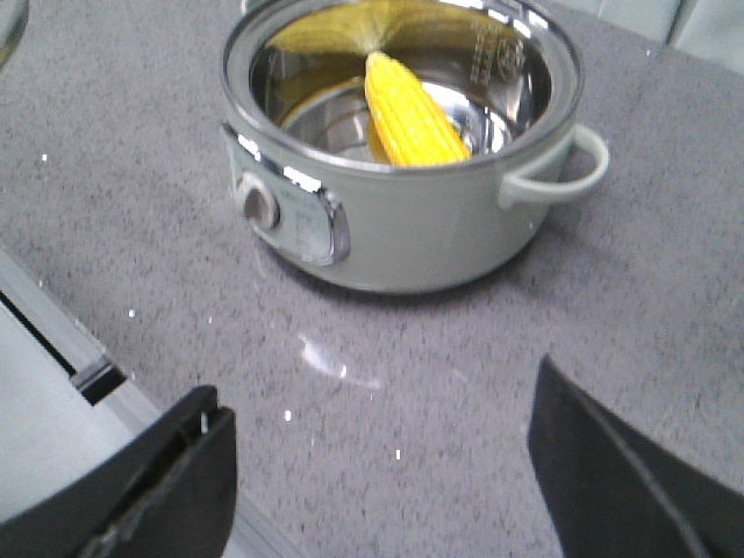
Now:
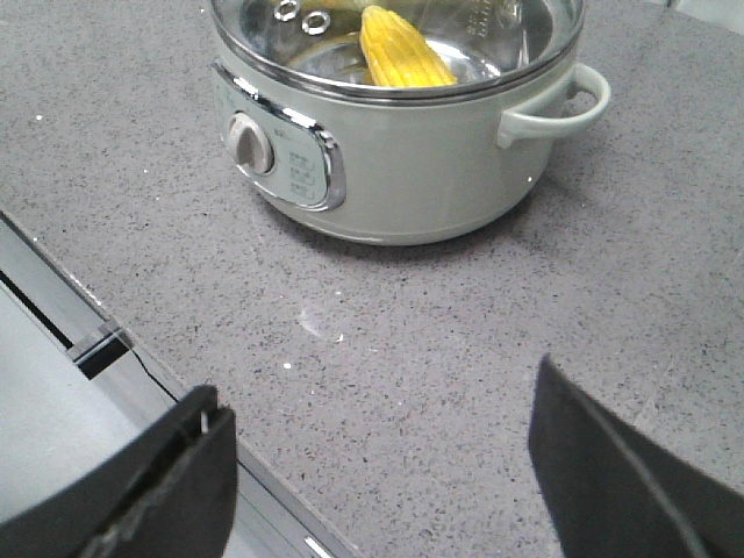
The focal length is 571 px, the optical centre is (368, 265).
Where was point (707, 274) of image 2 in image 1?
[701, 324]
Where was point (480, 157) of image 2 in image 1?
[479, 215]
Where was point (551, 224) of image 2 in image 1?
[549, 271]
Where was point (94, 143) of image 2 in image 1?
[99, 184]
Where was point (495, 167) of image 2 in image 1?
[493, 224]
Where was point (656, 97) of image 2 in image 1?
[653, 138]
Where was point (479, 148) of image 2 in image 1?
[477, 207]
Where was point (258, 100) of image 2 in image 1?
[265, 163]
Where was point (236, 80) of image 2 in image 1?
[242, 141]
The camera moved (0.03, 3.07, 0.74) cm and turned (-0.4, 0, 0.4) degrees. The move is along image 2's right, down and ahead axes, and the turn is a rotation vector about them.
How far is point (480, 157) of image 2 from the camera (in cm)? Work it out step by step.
In image 1: (479, 215)
Lens distortion: small
With the camera's turn undone = (479, 215) rotated by (0.4, 0, -0.4) degrees = (479, 210)
Disparity in y = 210 - 157 = 53 px
Pixels from centre = 210 - 265 = -55 px
Depth = (focal length * move down - pixels from centre * move ahead) / disparity = (571 * 3.07 - (-55) * 0.74) / 53 = (1752.97 - (-40.7)) / 53 = 1793.67 / 53 = 33.8 cm
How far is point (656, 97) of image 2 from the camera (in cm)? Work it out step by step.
In image 1: (653, 138)
Lens distortion: small
With the camera's turn undone = (653, 138) rotated by (0.4, 0, -0.4) degrees = (653, 132)
Disparity in y = 132 - 97 = 35 px
Pixels from centre = 132 - 265 = -133 px
Depth = (focal length * move down - pixels from centre * move ahead) / disparity = (571 * 3.07 - (-133) * 0.74) / 35 = (1752.97 - (-98.42)) / 35 = 1851.39 / 35 = 52.9 cm
